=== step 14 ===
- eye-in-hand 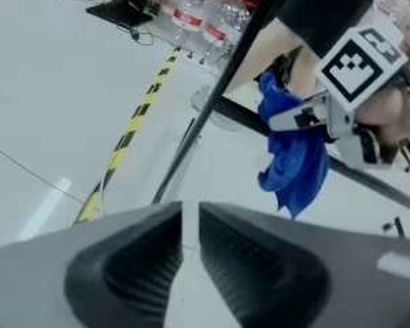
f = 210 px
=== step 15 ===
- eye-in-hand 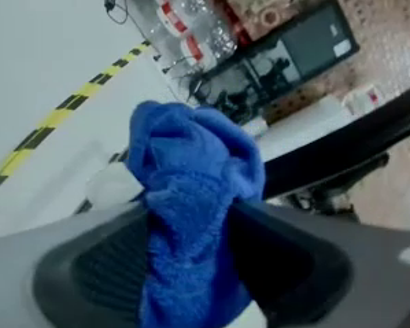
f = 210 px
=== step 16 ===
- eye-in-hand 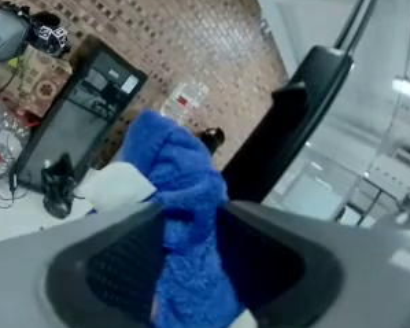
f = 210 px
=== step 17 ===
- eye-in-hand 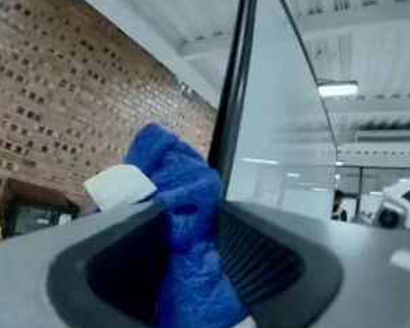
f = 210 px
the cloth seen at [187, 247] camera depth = 11.4 cm
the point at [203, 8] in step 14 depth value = 102.1 cm
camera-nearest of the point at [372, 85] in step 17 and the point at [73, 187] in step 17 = the point at [73, 187] in step 17
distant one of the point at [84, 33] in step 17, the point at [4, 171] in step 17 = the point at [84, 33] in step 17
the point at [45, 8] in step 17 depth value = 88.6 cm
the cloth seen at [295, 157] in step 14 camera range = 31.1 cm
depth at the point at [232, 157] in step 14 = 83.6 cm
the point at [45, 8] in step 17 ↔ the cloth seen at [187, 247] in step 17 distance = 167.3 cm
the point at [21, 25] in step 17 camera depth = 80.4 cm
